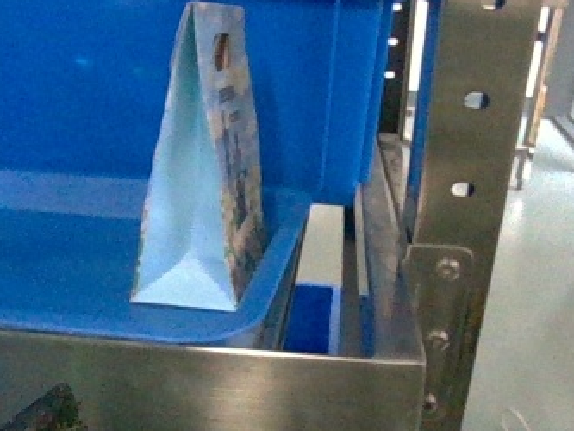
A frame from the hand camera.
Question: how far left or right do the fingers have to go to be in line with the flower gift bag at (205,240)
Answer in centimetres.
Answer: left 6.4 cm

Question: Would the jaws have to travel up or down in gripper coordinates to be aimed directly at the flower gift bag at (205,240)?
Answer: down

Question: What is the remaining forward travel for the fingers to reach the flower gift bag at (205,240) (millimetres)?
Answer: 230 mm

